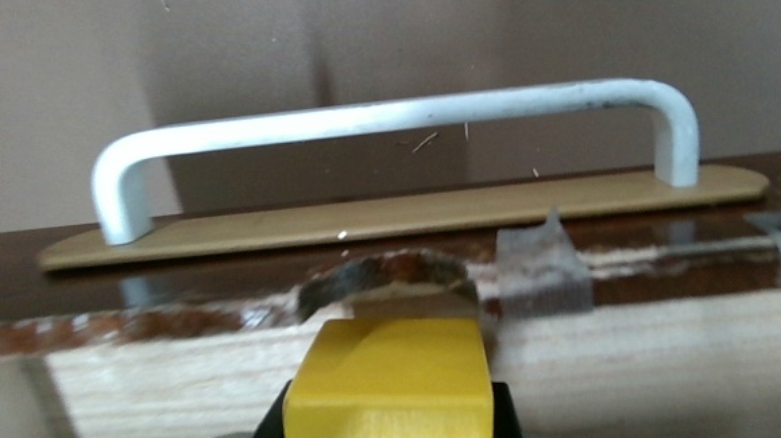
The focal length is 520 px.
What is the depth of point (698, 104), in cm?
28.4
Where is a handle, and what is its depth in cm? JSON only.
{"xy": [118, 177], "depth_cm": 14.7}
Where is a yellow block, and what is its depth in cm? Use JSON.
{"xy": [387, 413], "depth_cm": 11.8}
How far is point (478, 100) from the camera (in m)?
0.130
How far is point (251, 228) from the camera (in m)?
0.148
